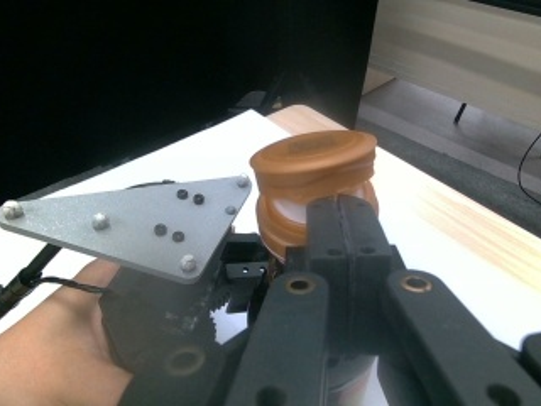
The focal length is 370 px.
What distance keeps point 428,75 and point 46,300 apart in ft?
5.112

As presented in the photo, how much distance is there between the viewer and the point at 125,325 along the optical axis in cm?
17.0

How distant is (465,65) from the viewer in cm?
130.1

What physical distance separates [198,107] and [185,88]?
0.358ft

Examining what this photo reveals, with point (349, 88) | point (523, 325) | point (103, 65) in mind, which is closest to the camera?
point (523, 325)

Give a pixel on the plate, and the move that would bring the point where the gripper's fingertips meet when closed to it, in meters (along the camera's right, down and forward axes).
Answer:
(127,222), offset (-0.073, 0.001, 0.034)

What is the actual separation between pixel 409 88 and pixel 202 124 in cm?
114.3

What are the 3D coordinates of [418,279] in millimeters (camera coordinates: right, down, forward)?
(30, 15, 71)

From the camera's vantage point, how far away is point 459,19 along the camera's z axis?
4.053 feet

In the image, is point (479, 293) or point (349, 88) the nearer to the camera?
point (479, 293)

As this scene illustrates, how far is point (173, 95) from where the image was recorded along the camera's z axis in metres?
1.416

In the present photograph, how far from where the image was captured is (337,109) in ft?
5.190

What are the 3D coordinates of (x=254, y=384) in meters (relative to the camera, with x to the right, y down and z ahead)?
(-0.002, 0.025, 0.050)

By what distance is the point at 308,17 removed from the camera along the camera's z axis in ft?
4.191

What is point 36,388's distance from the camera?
16.8 centimetres

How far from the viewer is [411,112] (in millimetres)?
1795

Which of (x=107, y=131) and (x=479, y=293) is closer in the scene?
(x=479, y=293)

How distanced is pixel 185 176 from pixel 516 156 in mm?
1541
